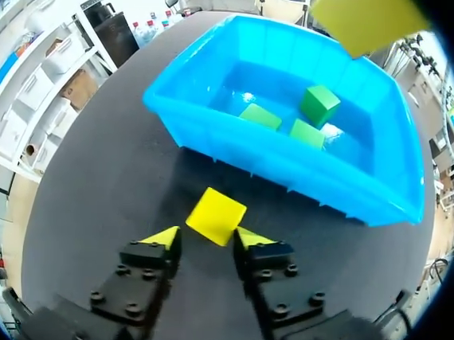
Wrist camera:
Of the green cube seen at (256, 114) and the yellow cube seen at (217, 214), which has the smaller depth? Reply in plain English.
The yellow cube is the nearer one.
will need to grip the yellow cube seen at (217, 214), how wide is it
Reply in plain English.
It measures about 2.9 centimetres.
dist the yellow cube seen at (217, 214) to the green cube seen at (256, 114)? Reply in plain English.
Just about 8.1 centimetres.
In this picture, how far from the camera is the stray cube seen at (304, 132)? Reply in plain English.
Somewhere near 11.1 centimetres.
